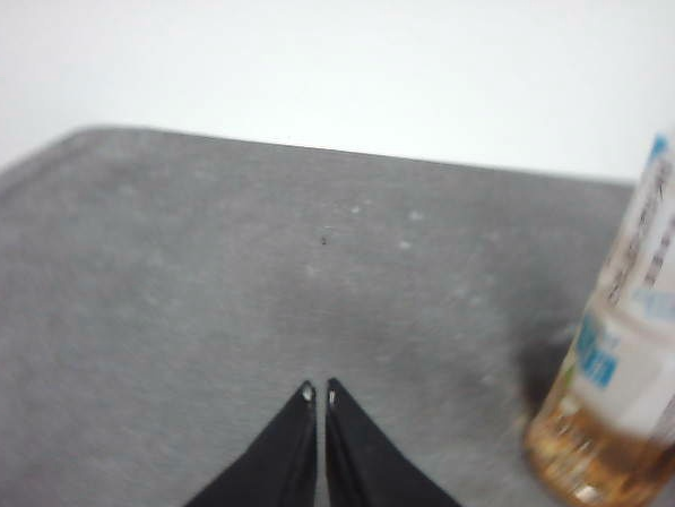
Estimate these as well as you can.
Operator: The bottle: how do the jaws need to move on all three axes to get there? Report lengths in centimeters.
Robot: 13 cm to the right / 8 cm down / 9 cm forward
